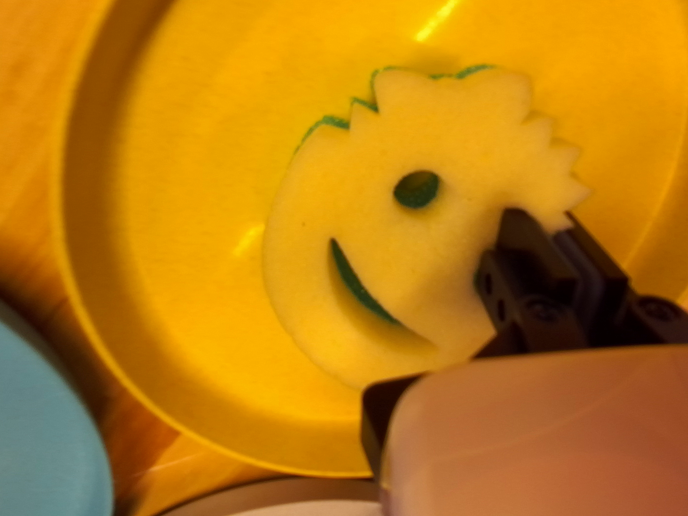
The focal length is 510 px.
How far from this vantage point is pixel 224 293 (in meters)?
0.194

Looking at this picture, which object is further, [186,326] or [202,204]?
[186,326]

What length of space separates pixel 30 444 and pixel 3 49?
154 mm

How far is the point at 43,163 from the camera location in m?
0.158

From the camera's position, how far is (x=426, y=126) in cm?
14.1

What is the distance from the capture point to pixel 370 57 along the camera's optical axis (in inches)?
6.49

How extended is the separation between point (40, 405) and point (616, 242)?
0.824 feet

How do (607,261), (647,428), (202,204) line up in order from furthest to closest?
(202,204) > (607,261) > (647,428)

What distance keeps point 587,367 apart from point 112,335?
0.490 ft

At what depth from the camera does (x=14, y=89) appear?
146mm

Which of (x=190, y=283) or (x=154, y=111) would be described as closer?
(x=154, y=111)

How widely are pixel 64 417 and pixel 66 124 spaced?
0.425 feet

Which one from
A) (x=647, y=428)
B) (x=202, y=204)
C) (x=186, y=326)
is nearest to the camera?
(x=647, y=428)

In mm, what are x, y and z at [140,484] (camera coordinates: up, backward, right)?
(-106, -236, -95)

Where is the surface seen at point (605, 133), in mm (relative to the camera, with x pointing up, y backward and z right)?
(49, -201, 102)

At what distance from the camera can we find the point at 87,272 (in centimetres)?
15.9

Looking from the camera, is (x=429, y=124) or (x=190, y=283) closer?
(x=429, y=124)

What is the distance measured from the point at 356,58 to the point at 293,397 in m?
0.145

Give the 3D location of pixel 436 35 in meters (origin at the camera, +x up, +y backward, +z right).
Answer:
(0.073, -0.167, 0.030)

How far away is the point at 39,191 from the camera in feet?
0.531

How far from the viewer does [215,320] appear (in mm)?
199

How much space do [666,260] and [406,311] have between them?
0.140 meters

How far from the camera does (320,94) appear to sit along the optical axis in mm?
166
